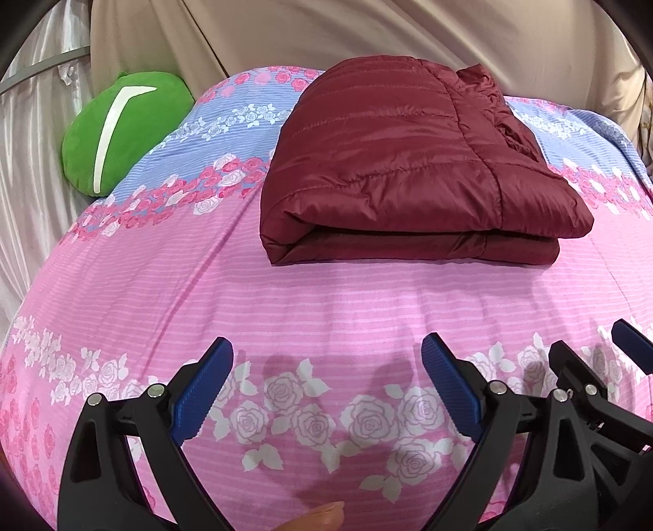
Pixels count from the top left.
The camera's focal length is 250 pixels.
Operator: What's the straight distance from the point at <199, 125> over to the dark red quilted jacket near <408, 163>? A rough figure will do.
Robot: It comes to 45 cm.
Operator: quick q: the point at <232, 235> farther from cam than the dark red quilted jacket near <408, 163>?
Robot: Yes
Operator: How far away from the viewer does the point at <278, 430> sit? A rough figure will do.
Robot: About 10 cm.
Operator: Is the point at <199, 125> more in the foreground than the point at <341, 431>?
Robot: No
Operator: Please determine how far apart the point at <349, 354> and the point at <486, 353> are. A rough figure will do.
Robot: Straight line: 8 cm.
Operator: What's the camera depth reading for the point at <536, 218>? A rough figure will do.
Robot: The camera is 11 cm from the point at <536, 218>.
